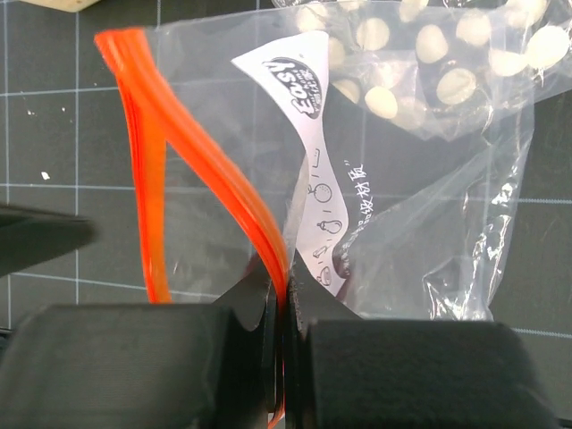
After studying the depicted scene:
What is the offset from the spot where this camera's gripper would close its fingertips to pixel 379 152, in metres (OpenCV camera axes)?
(0.085, -0.073, 0.164)

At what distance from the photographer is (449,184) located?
30.1cm

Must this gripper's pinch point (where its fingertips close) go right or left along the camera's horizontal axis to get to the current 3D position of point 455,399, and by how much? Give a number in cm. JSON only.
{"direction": "right", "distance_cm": 1.7}

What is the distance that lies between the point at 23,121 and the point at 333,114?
1.208 feet

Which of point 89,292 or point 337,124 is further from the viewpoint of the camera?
point 89,292

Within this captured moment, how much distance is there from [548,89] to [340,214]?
193mm

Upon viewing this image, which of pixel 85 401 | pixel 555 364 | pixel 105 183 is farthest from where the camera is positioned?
pixel 105 183

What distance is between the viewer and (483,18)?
0.912 feet

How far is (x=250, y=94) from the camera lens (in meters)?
0.345

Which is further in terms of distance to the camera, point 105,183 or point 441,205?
point 105,183

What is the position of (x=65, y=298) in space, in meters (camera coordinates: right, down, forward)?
(-0.262, 0.100, 0.410)

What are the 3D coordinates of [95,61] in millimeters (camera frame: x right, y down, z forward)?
(-212, -169, 382)

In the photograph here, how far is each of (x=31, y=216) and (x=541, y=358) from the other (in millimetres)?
173

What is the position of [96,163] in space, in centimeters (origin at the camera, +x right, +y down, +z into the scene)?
(-21.4, -5.7, 38.8)

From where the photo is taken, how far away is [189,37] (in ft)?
1.193

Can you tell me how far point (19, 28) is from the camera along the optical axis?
40.6 centimetres

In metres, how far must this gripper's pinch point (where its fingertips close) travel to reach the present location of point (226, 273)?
0.234

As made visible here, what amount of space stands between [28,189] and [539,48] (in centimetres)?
53.7

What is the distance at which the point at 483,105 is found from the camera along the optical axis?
0.944 feet

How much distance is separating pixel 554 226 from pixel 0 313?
1.999 ft

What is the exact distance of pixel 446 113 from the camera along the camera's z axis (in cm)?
29.7

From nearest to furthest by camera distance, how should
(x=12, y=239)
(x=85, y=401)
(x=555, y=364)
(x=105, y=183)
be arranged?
(x=85, y=401) → (x=12, y=239) → (x=555, y=364) → (x=105, y=183)

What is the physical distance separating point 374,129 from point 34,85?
1.285ft

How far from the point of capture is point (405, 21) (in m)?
0.294

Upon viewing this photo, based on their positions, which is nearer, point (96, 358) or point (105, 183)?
point (96, 358)

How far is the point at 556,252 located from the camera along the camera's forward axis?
279 mm

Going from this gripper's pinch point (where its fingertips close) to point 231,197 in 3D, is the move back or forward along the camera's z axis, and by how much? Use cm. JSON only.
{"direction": "back", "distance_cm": 5.6}
